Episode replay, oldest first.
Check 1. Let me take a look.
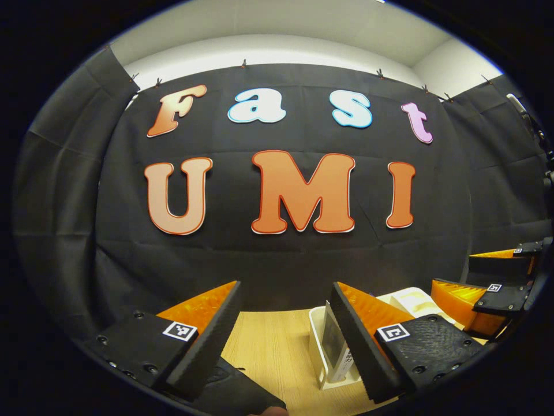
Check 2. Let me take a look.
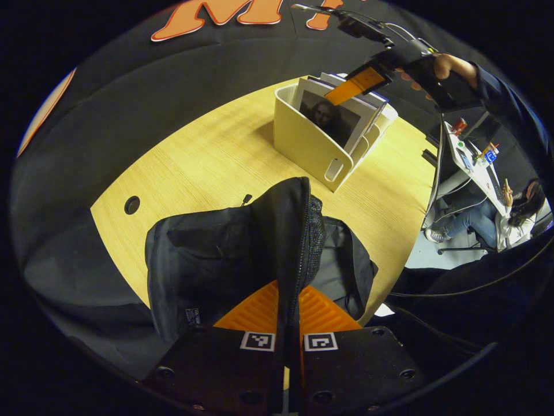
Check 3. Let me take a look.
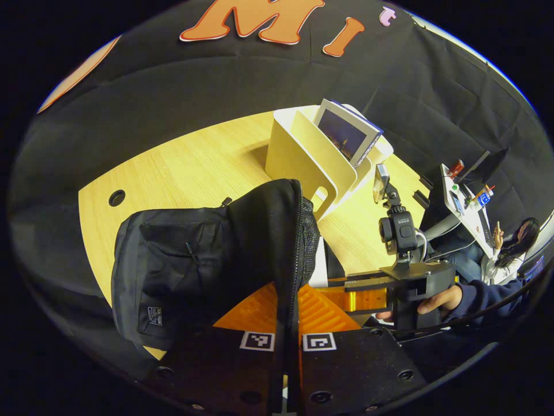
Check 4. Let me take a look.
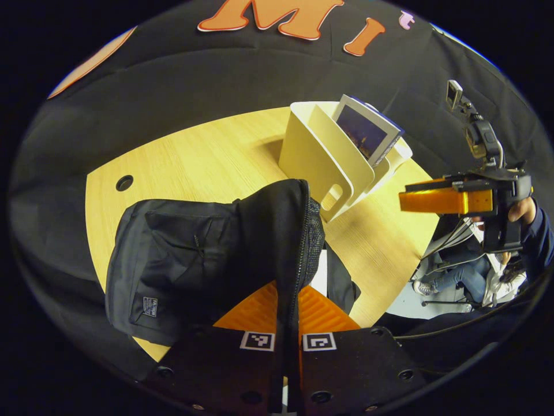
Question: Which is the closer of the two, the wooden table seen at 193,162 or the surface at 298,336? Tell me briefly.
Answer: Pretty sure it's the surface at 298,336.

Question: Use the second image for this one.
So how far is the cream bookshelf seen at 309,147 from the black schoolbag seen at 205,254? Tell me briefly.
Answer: My estimate is 32.6 centimetres.

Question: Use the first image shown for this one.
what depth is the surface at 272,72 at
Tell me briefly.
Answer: It's 61.0 centimetres away.

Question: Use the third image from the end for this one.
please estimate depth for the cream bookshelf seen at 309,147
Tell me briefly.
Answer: It's roughly 38.2 centimetres from the lens.

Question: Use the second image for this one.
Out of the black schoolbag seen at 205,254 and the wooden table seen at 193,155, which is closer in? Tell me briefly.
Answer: The black schoolbag is closest.

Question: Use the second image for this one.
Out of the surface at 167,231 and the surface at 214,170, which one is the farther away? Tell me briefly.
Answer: the surface at 214,170

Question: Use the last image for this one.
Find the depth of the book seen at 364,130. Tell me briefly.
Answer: Roughly 34.4 centimetres from the viewpoint.

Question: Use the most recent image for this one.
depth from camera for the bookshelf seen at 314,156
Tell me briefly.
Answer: About 35.2 centimetres.

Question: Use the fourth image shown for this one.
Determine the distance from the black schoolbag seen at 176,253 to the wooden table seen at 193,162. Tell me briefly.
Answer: Roughly 29.4 centimetres.

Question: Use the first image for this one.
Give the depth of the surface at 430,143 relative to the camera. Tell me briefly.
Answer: Around 64.3 centimetres.

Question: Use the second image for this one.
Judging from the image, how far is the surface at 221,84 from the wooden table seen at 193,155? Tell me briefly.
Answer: Best guess: 28.9 centimetres.

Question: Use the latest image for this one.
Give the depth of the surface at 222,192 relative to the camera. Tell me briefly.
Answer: About 41.7 centimetres from the camera.

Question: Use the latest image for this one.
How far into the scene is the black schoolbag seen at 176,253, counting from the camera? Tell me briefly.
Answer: It's 27.4 centimetres away.

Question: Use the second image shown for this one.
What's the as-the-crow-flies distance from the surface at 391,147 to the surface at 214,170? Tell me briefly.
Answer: It's about 60.9 centimetres.

